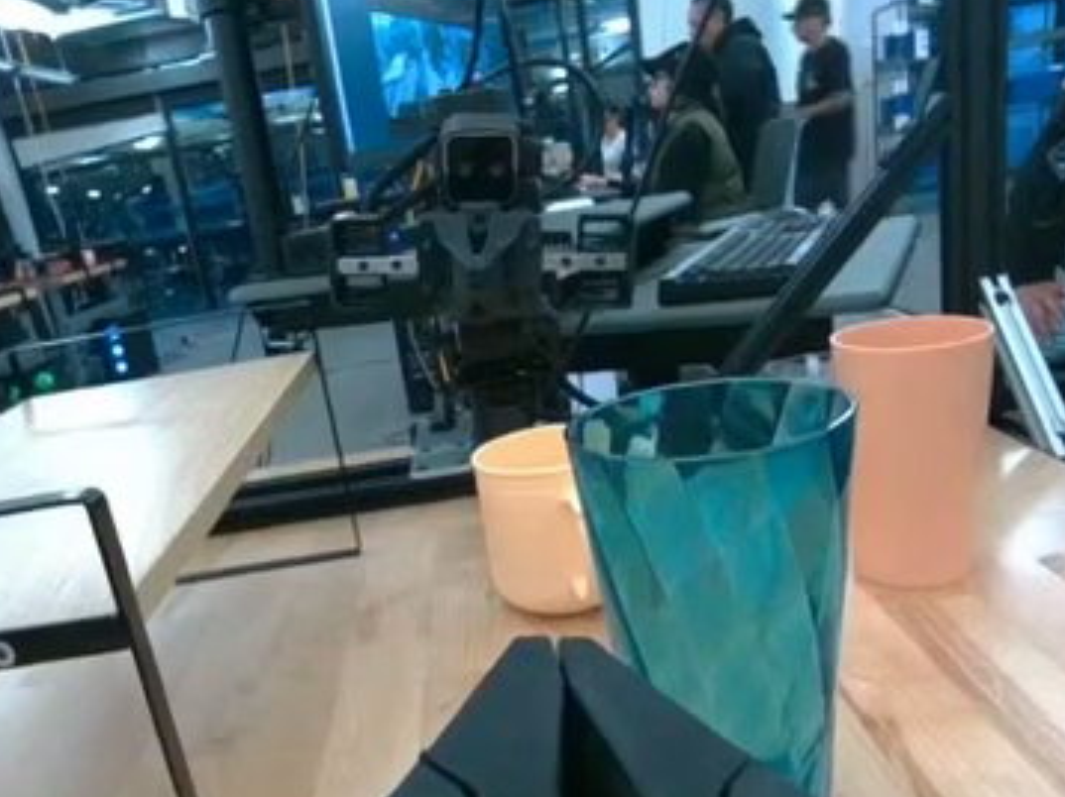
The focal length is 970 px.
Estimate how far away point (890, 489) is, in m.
0.49
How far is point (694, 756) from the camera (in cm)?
7.6
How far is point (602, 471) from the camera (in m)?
0.28
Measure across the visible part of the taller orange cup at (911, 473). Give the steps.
Real span ≈ 14.3 cm
Edges: (911, 319), (911, 587)
Apparent span = 587 - 319 = 268 px
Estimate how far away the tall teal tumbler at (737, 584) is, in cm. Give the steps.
Real span ≈ 7.3 cm
Edges: (602, 577), (843, 591)
Apparent span = √((843 - 602)² + (591 - 577)²) = 241 px
Distance = focal length · real span / apparent span = 970 · 7.3 / 241 = 29.4 cm
